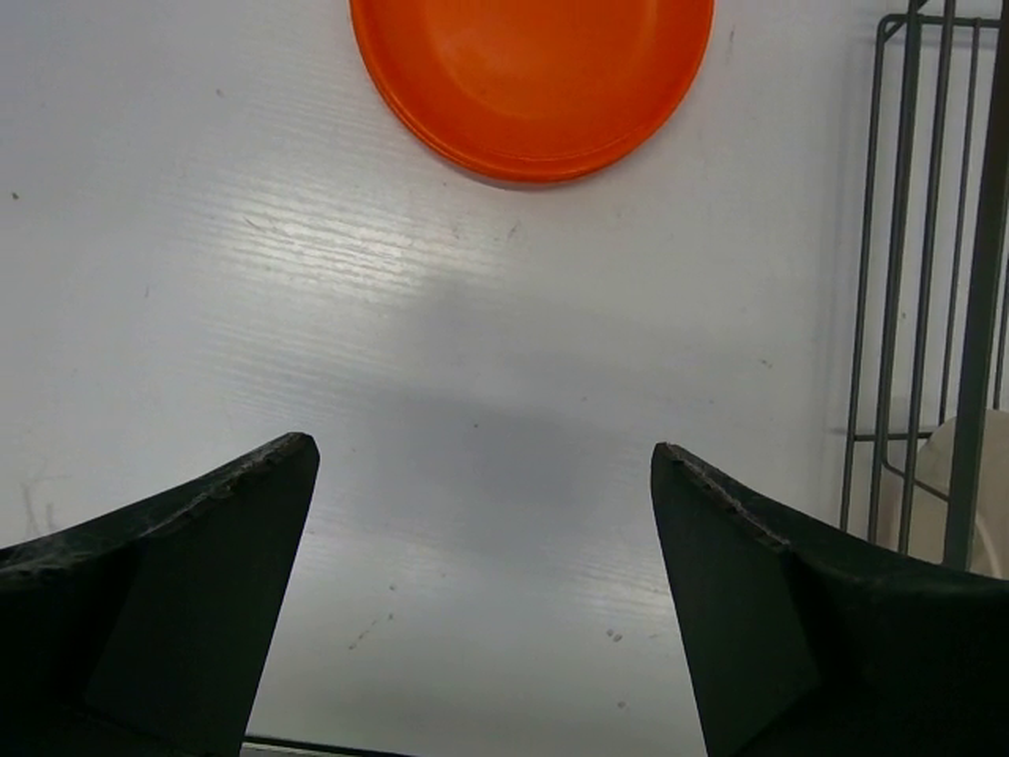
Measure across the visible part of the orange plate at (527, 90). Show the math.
Real size ≈ 13.2 cm
Edges: (380, 90), (686, 90)
Apparent size = 686 - 380 = 306 px
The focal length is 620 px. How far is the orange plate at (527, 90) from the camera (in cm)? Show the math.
Distance = focal length * real size / apparent size = 620 * 13.2 / 306 = 26.7 cm
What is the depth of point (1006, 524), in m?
0.212
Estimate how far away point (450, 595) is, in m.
0.307
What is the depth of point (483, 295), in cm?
28.8
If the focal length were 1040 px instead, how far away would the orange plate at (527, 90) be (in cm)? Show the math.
Distance = focal length * real size / apparent size = 1040 * 13.2 / 306 = 44.9 cm
